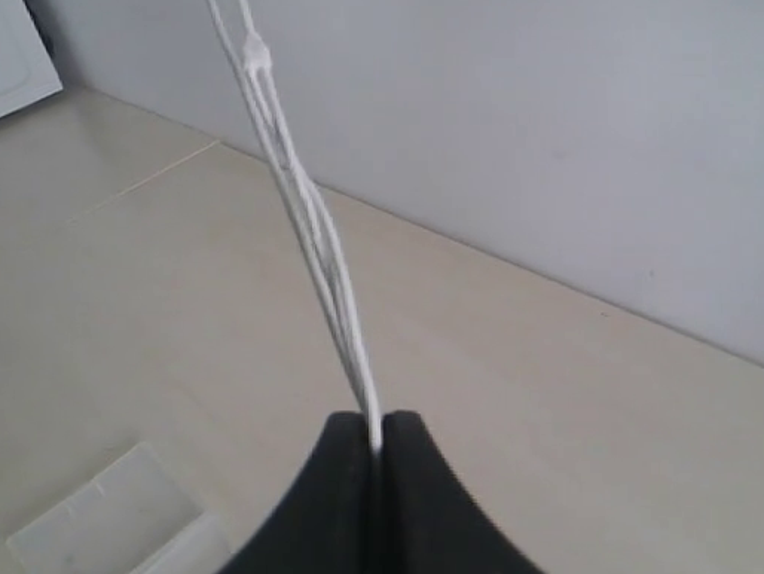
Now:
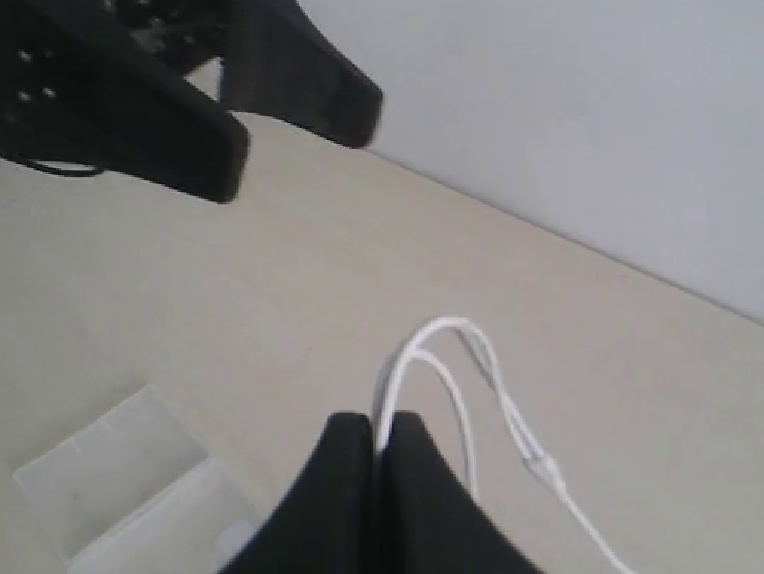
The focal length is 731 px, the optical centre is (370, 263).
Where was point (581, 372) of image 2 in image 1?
[568, 410]
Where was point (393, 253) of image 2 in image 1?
[378, 299]
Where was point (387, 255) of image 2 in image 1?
[372, 300]
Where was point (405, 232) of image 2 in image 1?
[389, 278]
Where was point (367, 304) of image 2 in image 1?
[355, 350]
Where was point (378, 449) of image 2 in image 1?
on the gripper
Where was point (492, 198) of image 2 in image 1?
[473, 241]
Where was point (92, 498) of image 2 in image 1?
[88, 561]
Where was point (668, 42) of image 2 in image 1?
[631, 90]
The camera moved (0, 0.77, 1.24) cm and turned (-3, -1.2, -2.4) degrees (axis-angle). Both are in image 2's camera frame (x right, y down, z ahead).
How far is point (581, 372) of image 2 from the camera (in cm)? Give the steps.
In image 1: (568, 410)
Lens distortion: small
With the camera's turn undone = (568, 410) rotated by (3, 1.2, 2.4) degrees = (577, 380)
Parallax in y = 380 − 372 = 8 px, too small to triangulate
Depth by eye ≈ 52.8 cm
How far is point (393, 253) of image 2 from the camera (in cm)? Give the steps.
In image 1: (378, 299)
Lens distortion: small
With the camera's turn undone = (378, 299) rotated by (3, 1.2, 2.4) degrees = (393, 261)
Parallax in y = 261 − 253 = 8 px, too small to triangulate
Depth by eye ≈ 65.9 cm
